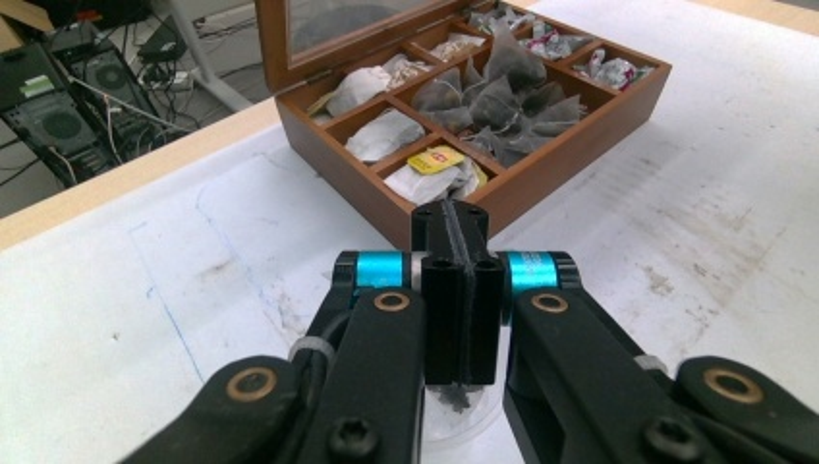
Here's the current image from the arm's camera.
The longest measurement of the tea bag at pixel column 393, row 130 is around 5.1 centimeters.
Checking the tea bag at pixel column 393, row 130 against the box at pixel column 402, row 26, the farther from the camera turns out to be the box.
